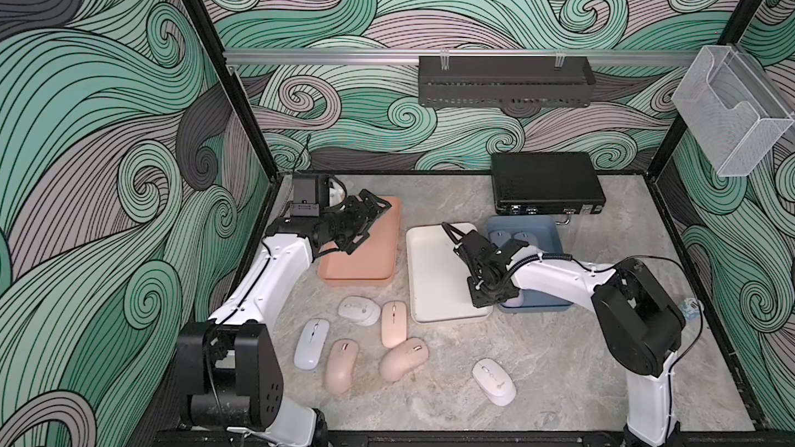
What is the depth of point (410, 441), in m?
0.779
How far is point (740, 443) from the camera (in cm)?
77.4
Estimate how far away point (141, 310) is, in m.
0.750
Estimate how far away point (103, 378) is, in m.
0.664
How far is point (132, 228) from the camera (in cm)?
72.8
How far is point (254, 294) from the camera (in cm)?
49.2
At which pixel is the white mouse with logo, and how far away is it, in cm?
(499, 387), 80.8 cm
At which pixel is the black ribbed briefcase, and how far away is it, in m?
(520, 188), 1.115 m
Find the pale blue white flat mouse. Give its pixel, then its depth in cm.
(309, 351), 87.3 cm
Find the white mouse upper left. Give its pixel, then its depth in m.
(364, 311), 0.915 m
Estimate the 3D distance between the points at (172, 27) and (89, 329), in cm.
60.1
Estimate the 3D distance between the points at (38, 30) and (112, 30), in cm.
13.6
